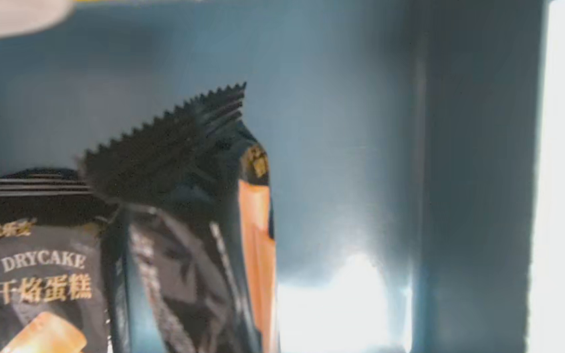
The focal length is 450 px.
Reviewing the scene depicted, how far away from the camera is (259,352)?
0.229 feet

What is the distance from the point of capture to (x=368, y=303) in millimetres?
219

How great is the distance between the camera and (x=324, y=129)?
0.191 meters

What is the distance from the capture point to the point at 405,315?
0.222 metres

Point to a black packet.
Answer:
[184,174]

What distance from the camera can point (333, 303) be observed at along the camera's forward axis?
217 mm

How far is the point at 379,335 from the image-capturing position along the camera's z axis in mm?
223

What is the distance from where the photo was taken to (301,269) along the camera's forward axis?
0.692 ft
